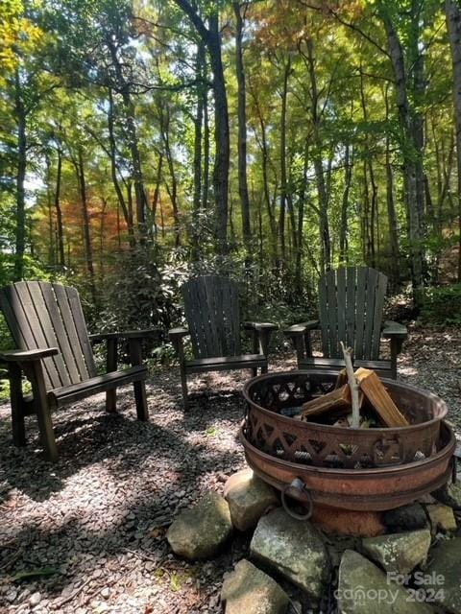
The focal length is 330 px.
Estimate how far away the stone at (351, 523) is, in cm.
114.2
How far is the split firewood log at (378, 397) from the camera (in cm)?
131.8
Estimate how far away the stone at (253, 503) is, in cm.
126.4
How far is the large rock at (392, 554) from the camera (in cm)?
105.2
